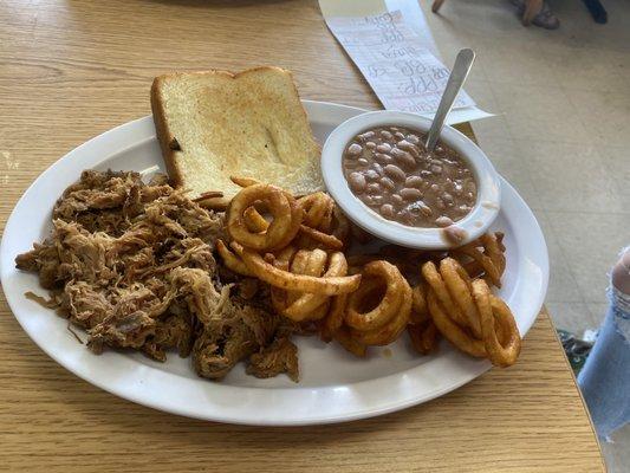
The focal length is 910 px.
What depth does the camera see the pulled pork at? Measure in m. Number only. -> 0.485
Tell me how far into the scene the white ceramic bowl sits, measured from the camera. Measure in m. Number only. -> 0.524
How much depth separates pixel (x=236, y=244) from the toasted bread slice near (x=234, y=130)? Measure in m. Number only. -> 0.111
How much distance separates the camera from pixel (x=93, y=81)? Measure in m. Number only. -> 0.629
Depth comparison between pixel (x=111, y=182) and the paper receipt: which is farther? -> paper receipt
